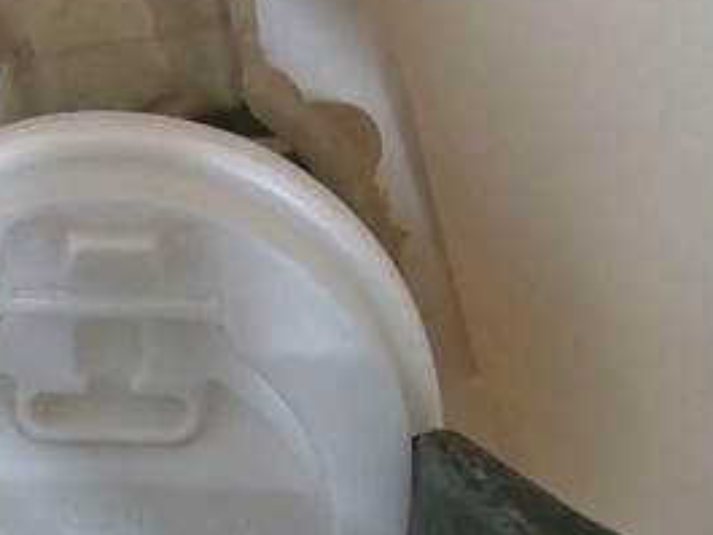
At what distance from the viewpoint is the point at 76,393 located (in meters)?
0.134

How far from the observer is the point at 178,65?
0.159 metres

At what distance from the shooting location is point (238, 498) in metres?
0.143

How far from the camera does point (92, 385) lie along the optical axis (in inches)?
5.29

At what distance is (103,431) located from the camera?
0.136 m

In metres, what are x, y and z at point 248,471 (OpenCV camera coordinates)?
(-0.014, 0.025, 0.142)

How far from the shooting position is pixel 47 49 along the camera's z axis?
0.511 feet

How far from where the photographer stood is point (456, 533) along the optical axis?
125mm

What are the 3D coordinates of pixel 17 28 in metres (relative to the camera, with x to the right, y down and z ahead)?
(-0.046, -0.032, 0.153)

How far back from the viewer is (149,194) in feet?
0.419

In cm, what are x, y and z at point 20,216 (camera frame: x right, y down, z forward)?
(-3.7, -0.6, 12.5)

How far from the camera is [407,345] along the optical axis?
0.469ft
